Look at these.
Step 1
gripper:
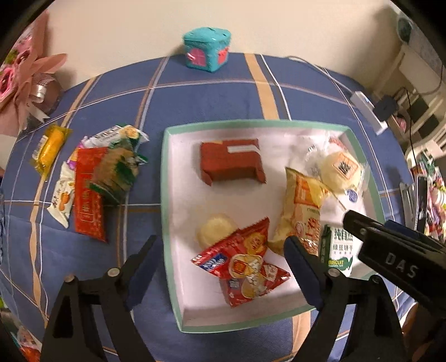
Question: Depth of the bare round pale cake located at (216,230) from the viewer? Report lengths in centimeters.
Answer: 14.8 cm.

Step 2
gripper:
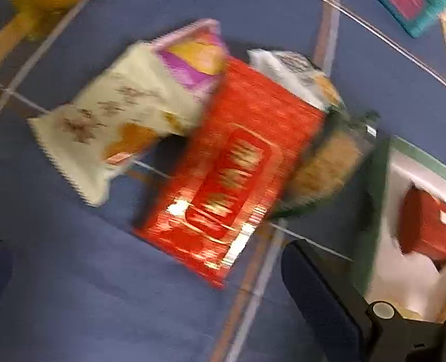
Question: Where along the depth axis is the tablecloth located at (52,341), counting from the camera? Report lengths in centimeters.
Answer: 14.9 cm.

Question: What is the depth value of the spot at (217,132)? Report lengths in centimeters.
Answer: 16.9 cm.

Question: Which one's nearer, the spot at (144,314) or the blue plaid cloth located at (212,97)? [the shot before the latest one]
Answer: The spot at (144,314).

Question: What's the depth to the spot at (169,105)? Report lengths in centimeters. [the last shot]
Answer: 17.8 cm.

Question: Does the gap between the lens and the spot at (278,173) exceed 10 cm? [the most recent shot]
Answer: Yes.

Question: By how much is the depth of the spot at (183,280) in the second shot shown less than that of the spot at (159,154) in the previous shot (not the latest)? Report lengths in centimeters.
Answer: 3.4 cm.

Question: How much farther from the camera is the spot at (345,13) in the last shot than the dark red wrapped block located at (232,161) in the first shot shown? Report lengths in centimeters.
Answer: 9.4 cm.

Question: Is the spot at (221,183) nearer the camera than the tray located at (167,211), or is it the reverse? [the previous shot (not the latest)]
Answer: The tray located at (167,211).

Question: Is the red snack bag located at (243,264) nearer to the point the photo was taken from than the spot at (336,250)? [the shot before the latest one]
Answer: Yes.

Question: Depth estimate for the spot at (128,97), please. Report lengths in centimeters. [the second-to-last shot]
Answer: 25.3 cm.

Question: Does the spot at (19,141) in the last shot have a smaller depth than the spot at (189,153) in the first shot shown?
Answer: Yes.

